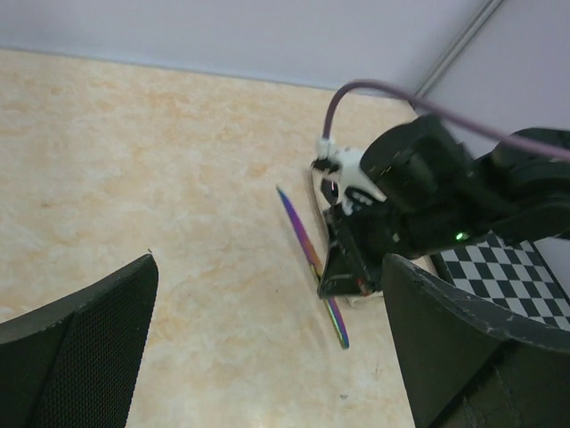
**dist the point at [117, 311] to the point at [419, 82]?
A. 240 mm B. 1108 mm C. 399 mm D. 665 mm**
B

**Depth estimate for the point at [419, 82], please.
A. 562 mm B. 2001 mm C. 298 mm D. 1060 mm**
D

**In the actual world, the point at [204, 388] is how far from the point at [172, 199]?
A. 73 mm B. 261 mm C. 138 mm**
B

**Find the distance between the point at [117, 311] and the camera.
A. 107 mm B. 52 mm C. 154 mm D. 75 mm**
A

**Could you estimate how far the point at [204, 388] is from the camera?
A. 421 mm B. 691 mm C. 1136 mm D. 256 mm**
A

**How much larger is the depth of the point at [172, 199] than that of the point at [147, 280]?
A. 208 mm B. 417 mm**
B

